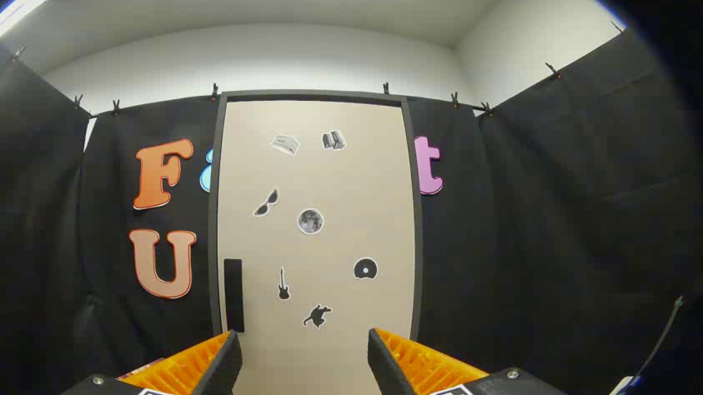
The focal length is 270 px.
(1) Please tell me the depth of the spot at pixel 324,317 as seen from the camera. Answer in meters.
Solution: 0.42 m
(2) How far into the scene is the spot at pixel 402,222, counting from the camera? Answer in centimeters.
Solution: 48 cm
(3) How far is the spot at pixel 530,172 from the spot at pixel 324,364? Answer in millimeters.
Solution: 1009 mm
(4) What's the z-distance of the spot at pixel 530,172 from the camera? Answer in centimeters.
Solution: 90 cm
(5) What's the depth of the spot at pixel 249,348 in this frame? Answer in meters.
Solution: 0.38 m
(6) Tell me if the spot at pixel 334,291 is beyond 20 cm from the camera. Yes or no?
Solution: yes
